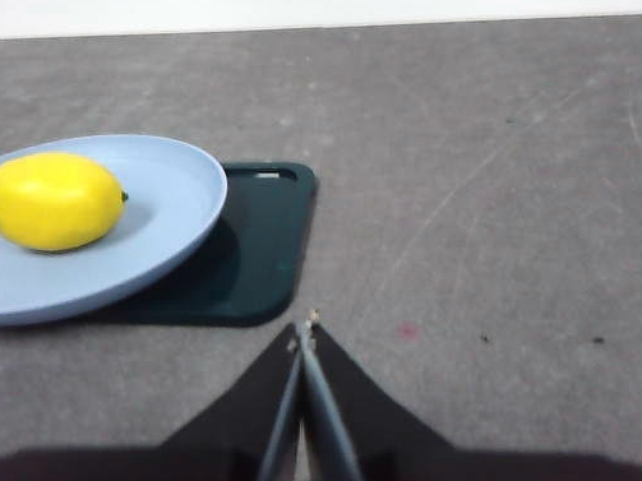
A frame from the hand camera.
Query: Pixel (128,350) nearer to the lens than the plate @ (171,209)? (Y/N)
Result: Y
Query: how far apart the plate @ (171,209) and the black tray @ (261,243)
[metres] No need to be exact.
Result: 0.07 m
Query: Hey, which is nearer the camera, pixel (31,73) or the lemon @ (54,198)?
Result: the lemon @ (54,198)
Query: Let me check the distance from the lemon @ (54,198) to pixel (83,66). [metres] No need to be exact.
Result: 0.39 m
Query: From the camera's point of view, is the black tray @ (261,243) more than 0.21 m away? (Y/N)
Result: Y
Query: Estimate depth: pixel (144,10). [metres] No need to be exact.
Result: 0.72 m
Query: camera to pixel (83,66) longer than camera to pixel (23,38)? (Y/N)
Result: N
